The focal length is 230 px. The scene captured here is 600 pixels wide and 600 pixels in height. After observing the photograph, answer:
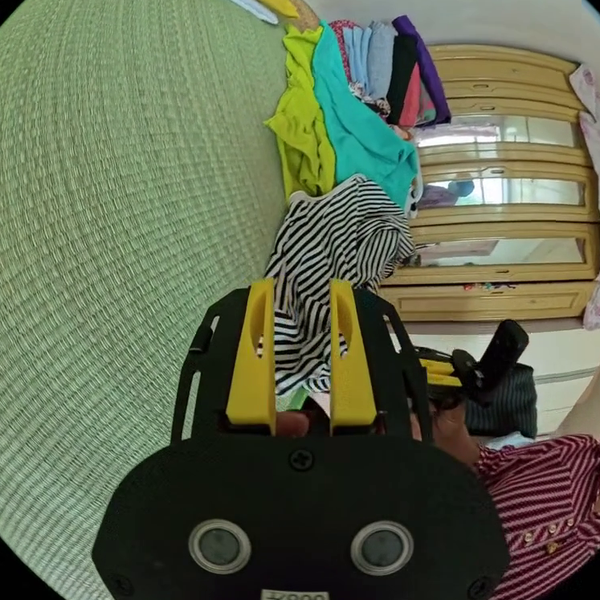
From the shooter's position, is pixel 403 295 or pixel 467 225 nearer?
pixel 467 225

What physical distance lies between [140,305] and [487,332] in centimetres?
223.9

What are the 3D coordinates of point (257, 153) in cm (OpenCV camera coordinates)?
(-6.6, -22.3, 30.0)

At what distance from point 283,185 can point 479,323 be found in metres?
2.095

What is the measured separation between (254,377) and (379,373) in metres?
0.044

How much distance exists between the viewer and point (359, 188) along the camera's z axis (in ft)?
1.618

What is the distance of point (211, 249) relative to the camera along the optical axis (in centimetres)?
24.5

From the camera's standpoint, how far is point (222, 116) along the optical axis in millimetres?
235

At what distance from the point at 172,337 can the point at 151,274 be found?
0.066m

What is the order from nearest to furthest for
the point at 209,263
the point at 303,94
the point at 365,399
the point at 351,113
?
the point at 365,399
the point at 209,263
the point at 303,94
the point at 351,113

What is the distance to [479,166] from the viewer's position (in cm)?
112.0

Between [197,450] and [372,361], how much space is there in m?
0.064

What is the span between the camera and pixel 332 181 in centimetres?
43.3

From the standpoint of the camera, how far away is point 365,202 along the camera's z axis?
0.503 meters

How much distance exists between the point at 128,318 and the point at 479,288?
6.464ft

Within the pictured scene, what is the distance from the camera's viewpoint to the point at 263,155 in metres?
0.310

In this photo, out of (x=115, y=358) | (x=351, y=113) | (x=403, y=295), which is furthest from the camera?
(x=403, y=295)

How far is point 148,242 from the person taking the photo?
7.14 inches

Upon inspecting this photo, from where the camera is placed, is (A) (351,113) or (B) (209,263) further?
(A) (351,113)

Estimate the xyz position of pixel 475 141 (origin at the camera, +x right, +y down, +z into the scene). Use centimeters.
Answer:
(125.4, -110.9, 105.3)

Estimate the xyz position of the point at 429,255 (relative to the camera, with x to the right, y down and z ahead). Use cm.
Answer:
(97.9, -33.3, 152.2)

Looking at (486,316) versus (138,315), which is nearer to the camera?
(138,315)

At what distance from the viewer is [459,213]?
1290mm
